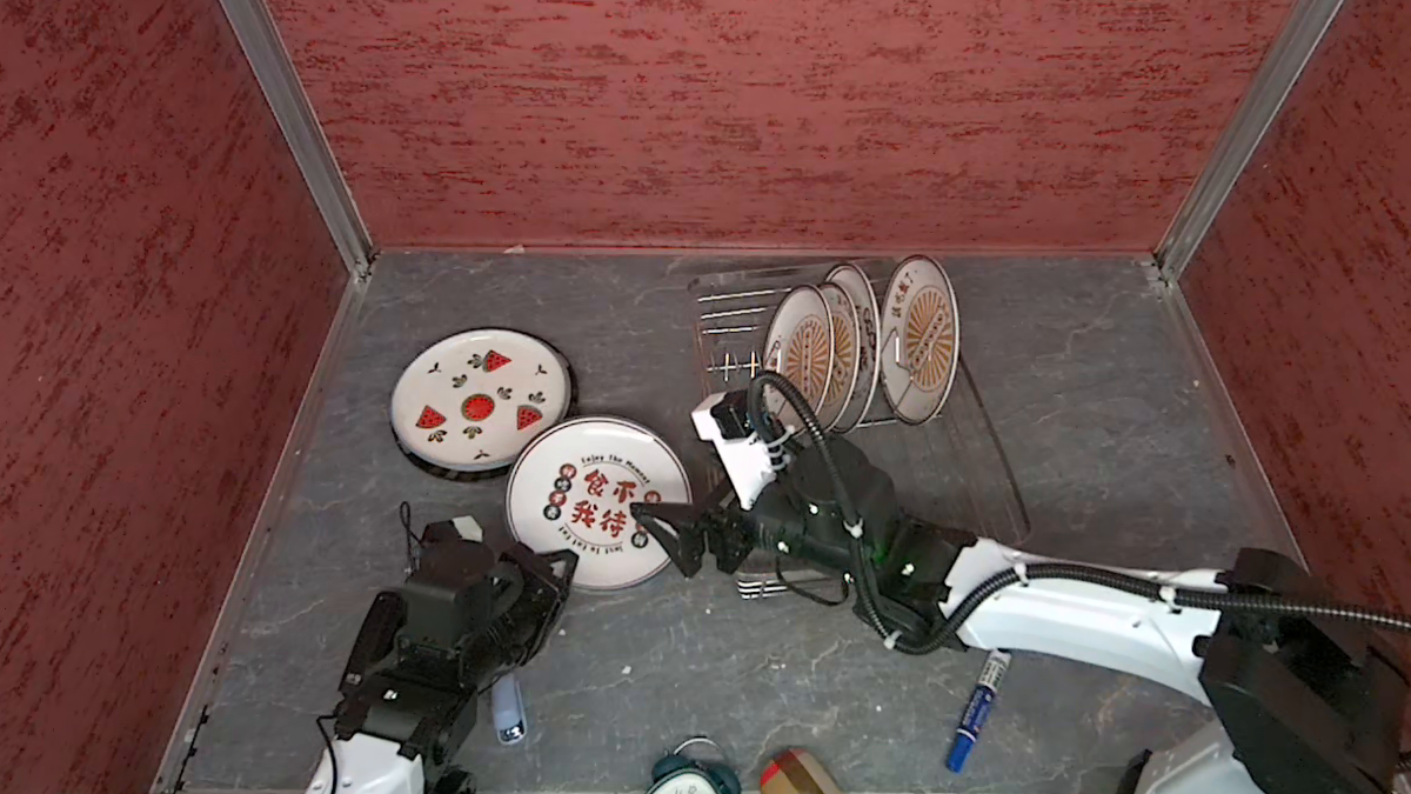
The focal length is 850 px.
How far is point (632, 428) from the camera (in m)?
0.951
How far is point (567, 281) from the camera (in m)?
1.219
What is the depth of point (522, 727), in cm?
82.0
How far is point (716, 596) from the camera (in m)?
0.912
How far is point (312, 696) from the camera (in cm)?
84.2
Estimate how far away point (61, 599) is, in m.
0.714
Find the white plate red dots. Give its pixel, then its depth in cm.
(843, 275), 101.5 cm
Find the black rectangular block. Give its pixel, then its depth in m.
(360, 681), 0.643 m
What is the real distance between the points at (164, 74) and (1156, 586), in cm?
97.6
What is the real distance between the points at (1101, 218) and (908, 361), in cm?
42.6
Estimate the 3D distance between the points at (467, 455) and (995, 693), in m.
0.620
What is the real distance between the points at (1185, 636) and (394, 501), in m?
0.823
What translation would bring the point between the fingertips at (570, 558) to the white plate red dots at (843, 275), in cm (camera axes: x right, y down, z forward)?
29.6, -29.6, 15.6
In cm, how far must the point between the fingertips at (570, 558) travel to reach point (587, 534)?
3.2
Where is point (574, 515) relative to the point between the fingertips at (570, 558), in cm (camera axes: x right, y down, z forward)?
-0.1, -3.7, 2.6
